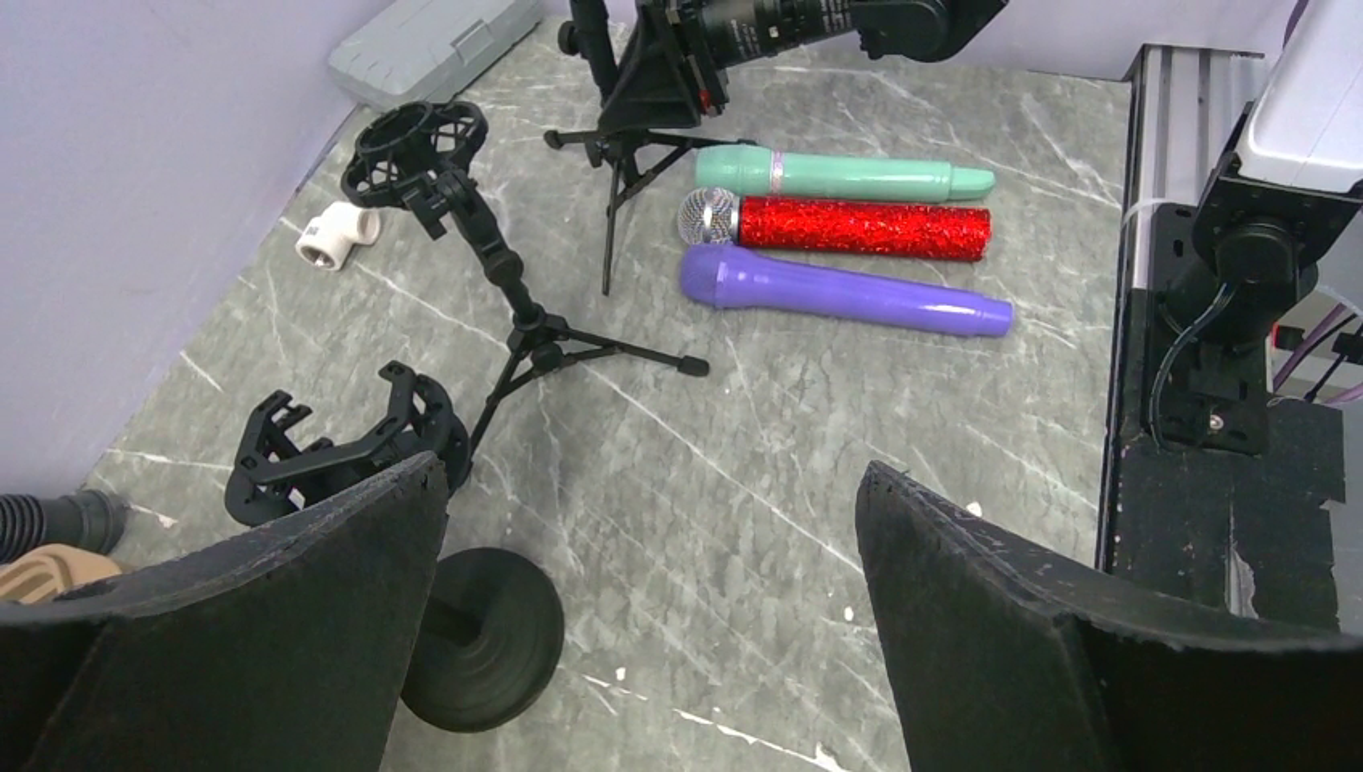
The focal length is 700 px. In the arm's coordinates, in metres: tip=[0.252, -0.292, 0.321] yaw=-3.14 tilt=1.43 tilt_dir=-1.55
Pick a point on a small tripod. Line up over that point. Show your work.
Small tripod: pixel (418, 145)
Spot straight below the gripper: (736, 684)
Error right in the image ≈ -0.163 m
Error up in the image ≈ 0.262 m
Image right, in the arm's axes = (cos(yaw), sin(yaw)) = (cos(-3.14), sin(-3.14)) = (-1.000, -0.002)
Image up, in the arm's axes = (-sin(yaw), cos(yaw)) = (0.002, -1.000)
Move = error right × image right + error up × image up = -0.163 × (-1.000, -0.002) + 0.262 × (0.002, -1.000) = (0.164, -0.262) m
Target = tip + move = (0.252, -0.292) + (0.164, -0.262) = (0.416, -0.554) m
Distance to move = √(0.164² + (-0.262)²) = 0.309 m
Lined up already (within 0.02 m)? 0.309 ≥ 0.02, so no
